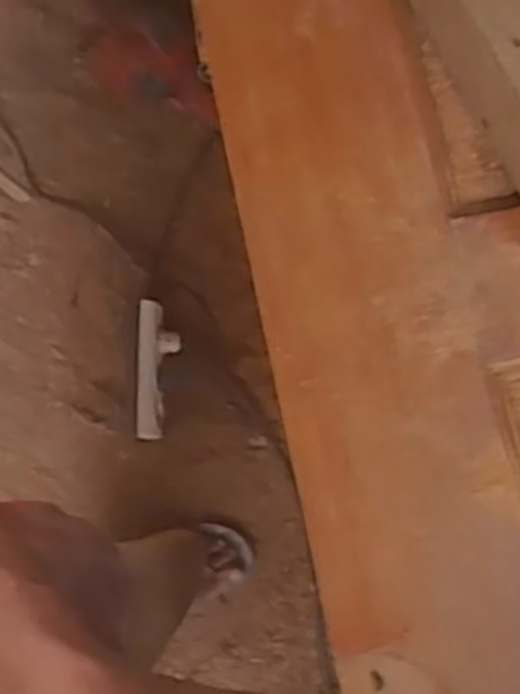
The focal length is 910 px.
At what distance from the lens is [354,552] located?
0.40m

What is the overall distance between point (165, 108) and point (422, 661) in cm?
105.7

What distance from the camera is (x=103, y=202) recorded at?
4.546 feet

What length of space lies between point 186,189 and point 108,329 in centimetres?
23.1

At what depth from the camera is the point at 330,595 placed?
40.2cm

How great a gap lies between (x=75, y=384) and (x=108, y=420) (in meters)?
0.08

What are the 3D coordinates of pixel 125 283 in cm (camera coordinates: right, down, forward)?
(-19.2, -9.0, 133.6)

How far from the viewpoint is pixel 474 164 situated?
1.496ft

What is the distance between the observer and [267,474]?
1228 millimetres

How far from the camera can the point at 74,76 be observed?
1.38 m

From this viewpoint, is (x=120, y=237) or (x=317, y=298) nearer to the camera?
(x=317, y=298)

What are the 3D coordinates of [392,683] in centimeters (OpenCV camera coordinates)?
(5.8, 14.7, 38.8)

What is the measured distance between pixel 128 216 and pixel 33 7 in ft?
1.21

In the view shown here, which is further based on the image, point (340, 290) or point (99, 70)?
point (99, 70)

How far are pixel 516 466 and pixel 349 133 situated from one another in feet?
0.59

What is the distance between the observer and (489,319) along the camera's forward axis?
42.3cm

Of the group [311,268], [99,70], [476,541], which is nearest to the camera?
[476,541]

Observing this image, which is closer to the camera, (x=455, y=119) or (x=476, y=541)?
(x=476, y=541)

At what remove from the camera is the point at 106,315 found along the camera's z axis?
1332 millimetres

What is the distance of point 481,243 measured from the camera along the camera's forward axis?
1.417 ft

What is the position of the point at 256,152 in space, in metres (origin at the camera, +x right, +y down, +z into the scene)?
(-0.001, -0.095, 0.455)

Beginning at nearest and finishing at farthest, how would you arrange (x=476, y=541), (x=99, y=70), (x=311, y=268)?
1. (x=476, y=541)
2. (x=311, y=268)
3. (x=99, y=70)
